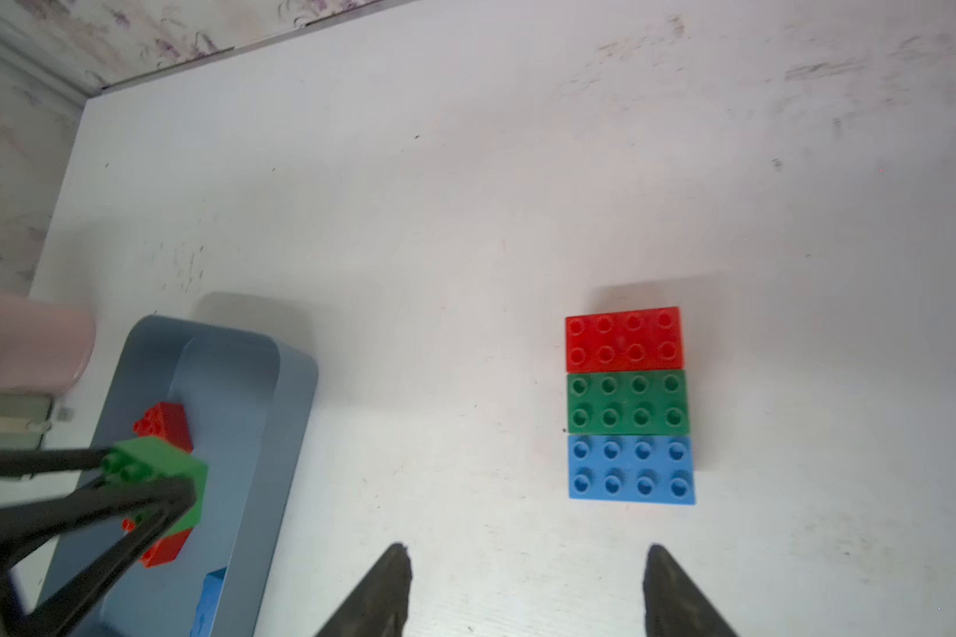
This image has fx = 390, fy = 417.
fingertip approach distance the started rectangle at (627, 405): 11.2 cm
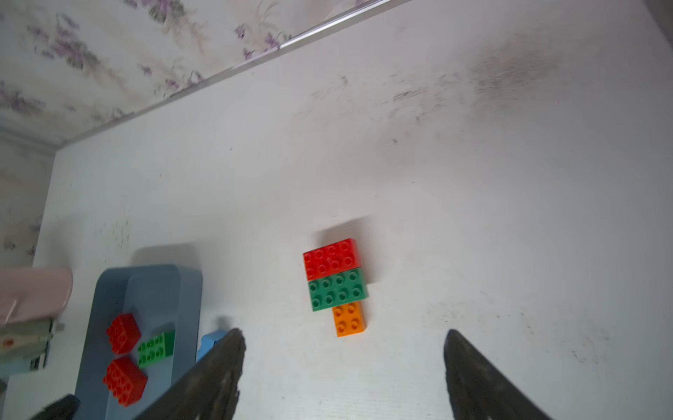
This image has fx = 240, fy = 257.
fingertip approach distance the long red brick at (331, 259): 15.6 cm
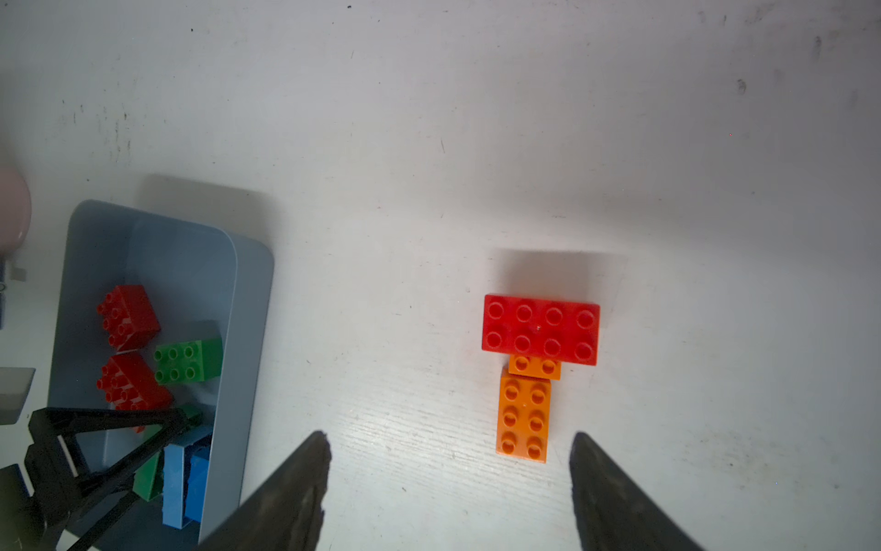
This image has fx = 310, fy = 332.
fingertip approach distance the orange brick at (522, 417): 7.6 cm
